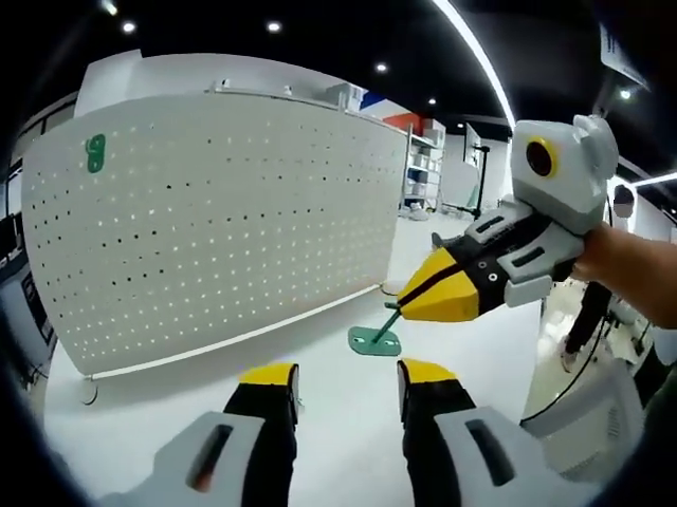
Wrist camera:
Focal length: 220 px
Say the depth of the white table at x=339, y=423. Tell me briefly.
Approximately 22.1 cm.
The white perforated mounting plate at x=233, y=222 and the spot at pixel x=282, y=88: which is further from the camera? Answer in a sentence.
My answer is the spot at pixel x=282, y=88.
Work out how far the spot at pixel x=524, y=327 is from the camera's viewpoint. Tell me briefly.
Looks like 40.0 cm.
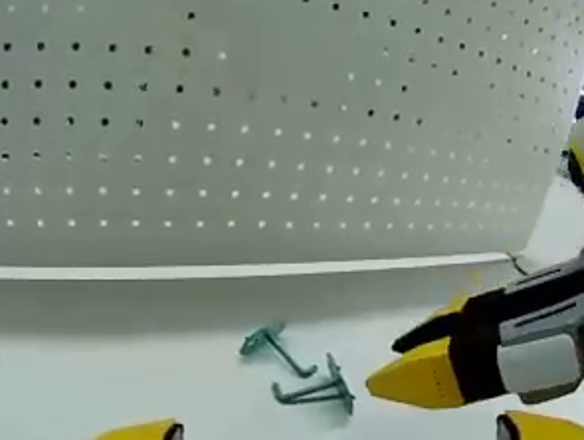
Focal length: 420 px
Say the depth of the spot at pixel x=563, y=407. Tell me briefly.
Approximately 25.3 cm.
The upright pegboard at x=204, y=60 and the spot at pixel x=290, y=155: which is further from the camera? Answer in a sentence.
My answer is the spot at pixel x=290, y=155.
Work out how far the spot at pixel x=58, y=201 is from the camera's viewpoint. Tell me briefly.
Looks like 27.7 cm.
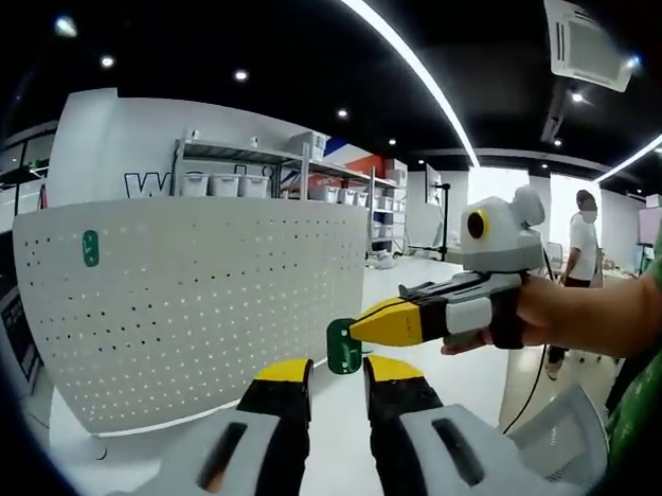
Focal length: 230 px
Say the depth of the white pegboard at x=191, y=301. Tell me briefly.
Approximately 26.6 cm.
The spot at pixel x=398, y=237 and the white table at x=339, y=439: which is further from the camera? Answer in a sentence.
My answer is the spot at pixel x=398, y=237.
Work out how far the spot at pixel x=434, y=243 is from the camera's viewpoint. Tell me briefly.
Looks like 198.8 cm.
